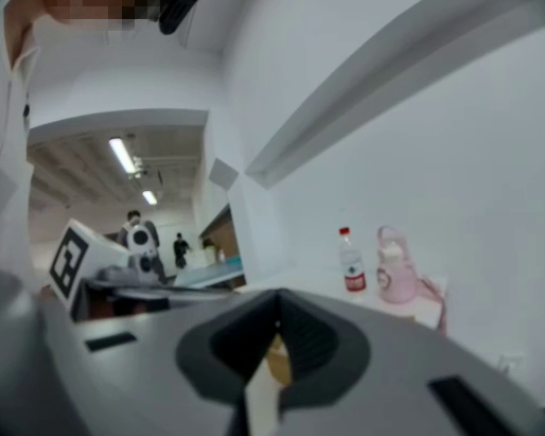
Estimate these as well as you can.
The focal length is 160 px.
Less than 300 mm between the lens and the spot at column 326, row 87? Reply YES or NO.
NO
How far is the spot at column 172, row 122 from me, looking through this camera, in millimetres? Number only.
1143
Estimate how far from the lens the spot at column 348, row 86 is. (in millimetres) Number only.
463
